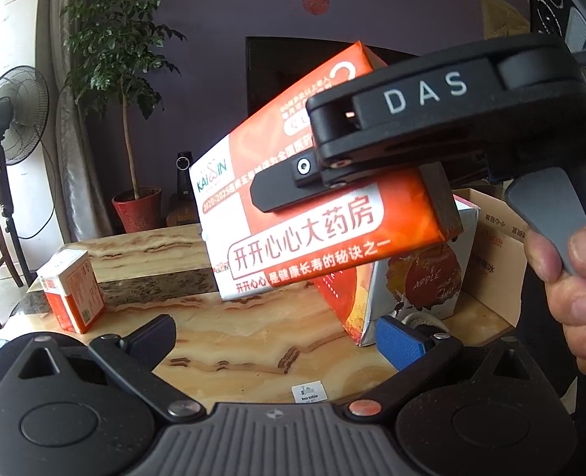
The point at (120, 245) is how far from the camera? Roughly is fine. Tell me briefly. 31 inches, roughly.
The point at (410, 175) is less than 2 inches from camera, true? Nope.
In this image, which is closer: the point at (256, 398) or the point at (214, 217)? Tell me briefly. the point at (214, 217)
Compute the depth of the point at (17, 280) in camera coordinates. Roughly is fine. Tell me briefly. Around 48 inches.
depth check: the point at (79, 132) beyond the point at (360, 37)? Nope.
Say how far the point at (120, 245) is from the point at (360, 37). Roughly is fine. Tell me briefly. roughly 75 inches
